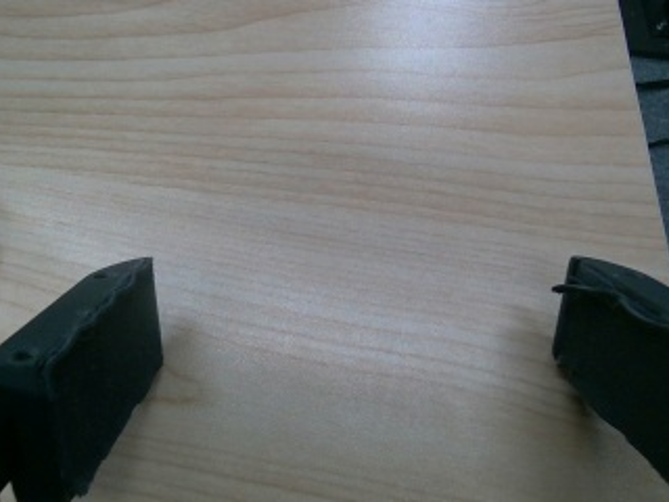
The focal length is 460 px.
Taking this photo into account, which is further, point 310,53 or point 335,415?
point 310,53

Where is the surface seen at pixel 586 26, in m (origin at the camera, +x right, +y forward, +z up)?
(0.084, 0.153, 0.075)

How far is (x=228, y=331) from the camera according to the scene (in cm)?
10.2

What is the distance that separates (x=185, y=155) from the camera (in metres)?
0.125

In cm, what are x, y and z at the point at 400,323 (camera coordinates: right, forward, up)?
(1.5, 10.4, -1.6)

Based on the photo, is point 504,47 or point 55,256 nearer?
point 55,256

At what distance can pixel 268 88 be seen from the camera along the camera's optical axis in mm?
138

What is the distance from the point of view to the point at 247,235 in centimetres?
11.4

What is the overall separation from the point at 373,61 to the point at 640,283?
0.102m

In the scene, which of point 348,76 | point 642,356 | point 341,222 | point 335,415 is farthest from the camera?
point 348,76

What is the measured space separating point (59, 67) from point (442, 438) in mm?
154

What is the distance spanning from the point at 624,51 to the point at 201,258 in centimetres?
14.6

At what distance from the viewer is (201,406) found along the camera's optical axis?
9.4 centimetres

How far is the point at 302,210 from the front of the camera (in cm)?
11.7

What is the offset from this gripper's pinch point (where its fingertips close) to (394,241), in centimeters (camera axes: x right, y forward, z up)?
(1.0, 0.1, 0.9)

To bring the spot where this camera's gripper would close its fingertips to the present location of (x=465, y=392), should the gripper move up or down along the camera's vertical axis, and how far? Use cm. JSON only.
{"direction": "down", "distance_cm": 2.3}

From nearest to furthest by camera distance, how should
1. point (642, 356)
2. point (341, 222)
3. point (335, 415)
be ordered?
point (642, 356) < point (335, 415) < point (341, 222)

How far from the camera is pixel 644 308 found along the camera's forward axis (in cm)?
6.9

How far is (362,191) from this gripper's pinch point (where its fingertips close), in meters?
0.024

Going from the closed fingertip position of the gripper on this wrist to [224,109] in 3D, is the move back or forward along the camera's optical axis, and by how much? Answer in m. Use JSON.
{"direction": "forward", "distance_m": 0.021}

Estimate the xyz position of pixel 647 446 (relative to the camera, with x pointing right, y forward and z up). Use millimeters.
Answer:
(46, 68, -29)

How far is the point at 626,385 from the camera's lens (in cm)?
7.1

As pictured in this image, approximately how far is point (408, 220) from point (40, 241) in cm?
9.3

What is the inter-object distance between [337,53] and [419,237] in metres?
0.071

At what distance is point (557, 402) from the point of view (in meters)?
0.096

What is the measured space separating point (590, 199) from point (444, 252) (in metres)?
0.043

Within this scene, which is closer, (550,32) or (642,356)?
(642,356)
